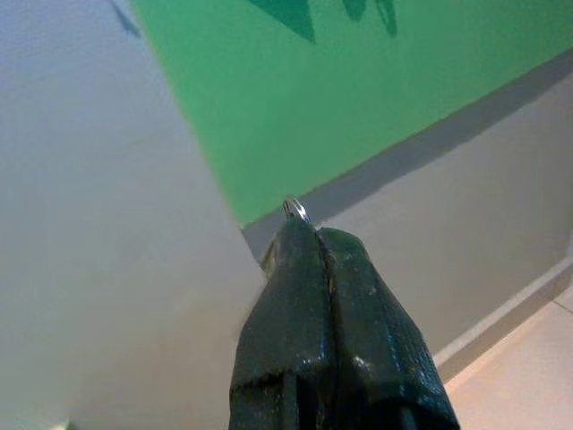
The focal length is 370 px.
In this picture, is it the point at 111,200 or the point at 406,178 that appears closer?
the point at 111,200

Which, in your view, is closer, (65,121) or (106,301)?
(65,121)

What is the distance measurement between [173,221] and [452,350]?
27.00 inches

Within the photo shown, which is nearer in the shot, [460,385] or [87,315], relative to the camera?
[87,315]

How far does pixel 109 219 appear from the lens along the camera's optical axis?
29.1 centimetres

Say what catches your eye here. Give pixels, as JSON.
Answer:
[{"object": "key ring", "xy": [295, 210]}]

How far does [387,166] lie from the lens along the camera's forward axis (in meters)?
0.42

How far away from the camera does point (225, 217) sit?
33.5cm

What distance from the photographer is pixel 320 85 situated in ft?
1.04

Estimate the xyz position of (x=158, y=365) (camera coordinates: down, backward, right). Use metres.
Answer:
(0.160, -0.385, -0.139)

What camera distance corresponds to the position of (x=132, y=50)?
0.24m

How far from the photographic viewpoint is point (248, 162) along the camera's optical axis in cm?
31.3

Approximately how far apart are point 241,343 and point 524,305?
949 millimetres

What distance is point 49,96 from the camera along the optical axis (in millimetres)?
239

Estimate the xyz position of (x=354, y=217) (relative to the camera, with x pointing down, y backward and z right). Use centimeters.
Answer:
(0.3, -42.9, 7.8)

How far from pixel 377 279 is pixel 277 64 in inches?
10.07

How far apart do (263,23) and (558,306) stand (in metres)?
0.94

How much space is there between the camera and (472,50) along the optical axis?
0.39 meters
